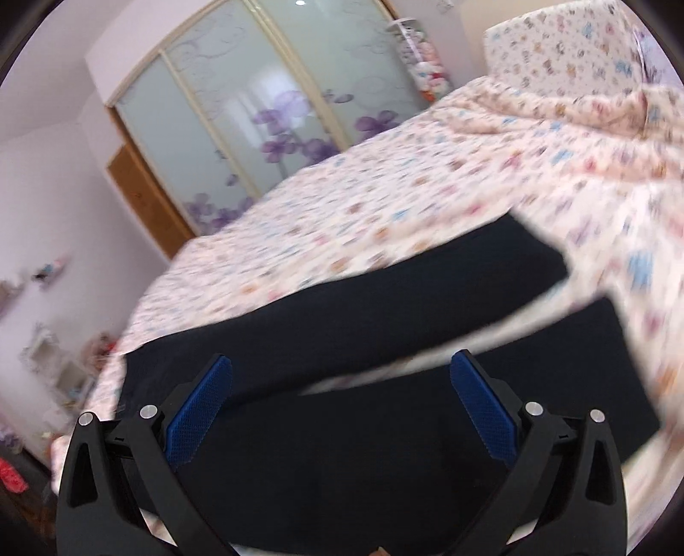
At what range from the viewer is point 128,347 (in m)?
0.682

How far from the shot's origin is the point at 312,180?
1.012 m

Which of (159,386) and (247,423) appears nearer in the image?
(247,423)

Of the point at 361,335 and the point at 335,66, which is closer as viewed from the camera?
the point at 361,335

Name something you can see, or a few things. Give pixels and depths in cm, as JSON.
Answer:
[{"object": "legs", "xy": [385, 308], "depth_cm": 29.2}]

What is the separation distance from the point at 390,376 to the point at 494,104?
82.9 centimetres

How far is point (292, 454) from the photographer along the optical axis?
0.209 metres

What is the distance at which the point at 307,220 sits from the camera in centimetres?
69.6

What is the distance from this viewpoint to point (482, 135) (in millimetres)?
547

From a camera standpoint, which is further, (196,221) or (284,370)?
(196,221)

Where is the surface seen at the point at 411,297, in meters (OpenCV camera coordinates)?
(0.077, 0.021, 0.286)

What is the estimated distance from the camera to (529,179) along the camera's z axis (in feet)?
1.030

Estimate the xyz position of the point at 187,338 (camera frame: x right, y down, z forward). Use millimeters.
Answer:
(-333, 129, 487)

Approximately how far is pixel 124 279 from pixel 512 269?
3347 millimetres

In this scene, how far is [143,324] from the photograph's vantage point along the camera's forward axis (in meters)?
0.761

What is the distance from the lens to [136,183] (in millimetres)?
2365

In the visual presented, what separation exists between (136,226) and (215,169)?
1833mm

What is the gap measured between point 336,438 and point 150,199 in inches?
136.02
